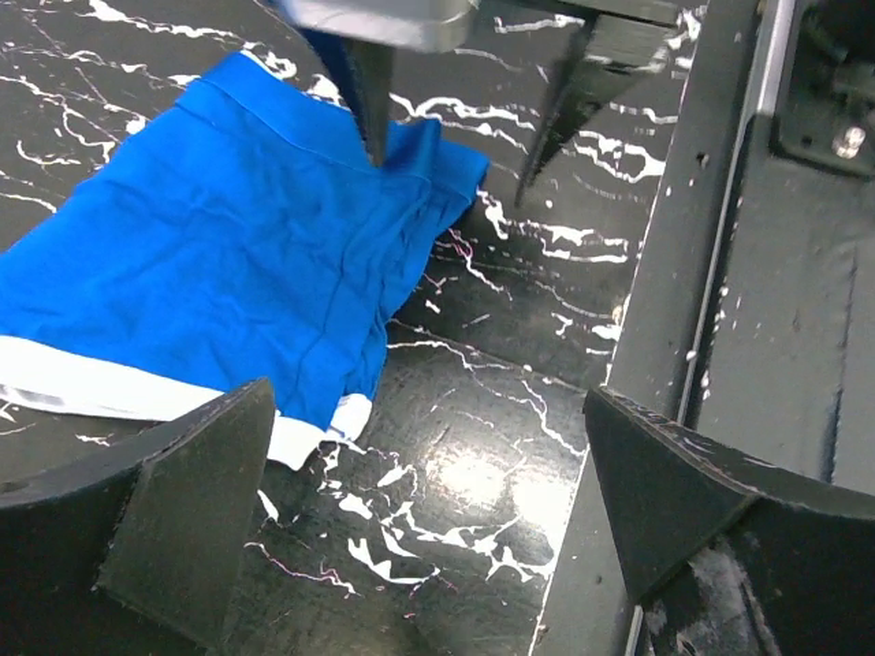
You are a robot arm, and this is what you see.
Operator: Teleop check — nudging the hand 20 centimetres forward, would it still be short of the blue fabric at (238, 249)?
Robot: No.
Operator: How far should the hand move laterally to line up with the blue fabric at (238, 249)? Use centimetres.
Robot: 9.7 centimetres to the left.
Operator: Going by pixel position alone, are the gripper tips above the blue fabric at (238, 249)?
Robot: No.
